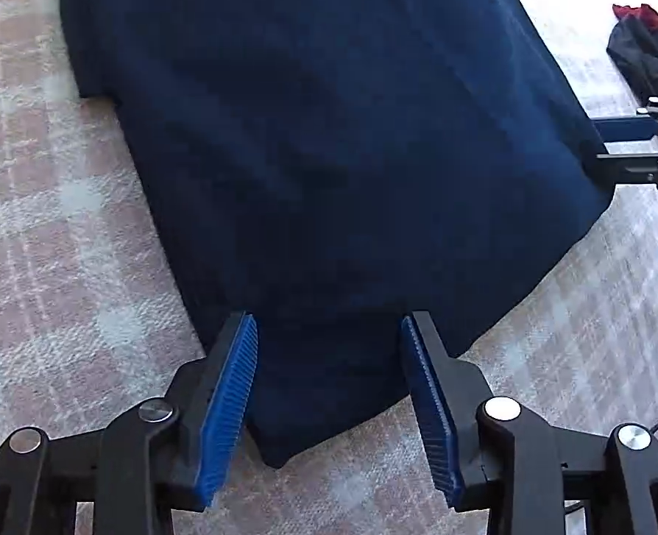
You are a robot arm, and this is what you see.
How far is the spot at <518, 320> from where the picture was taken, in cm?

20.9

How far is the spot at <140, 219> from where the picture was taken, in cm?

13.0

How far is the spot at <370, 482> from where the picture was taken, in cm?

14.5

How far is the spot at <503, 104> from where the picture was taken, in cm?

19.5

How far is the spot at <402, 38> from where the picture was taken, in cm?

17.4

How far is the spot at <472, 238> from where the picture was taken, in cm?

17.0

Give an estimate of the distance between the spot at <472, 238> and the spot at <402, 38>. (in cm)

8.9

Need depth of the spot at <345, 521> from the camera. (in cm)

13.7

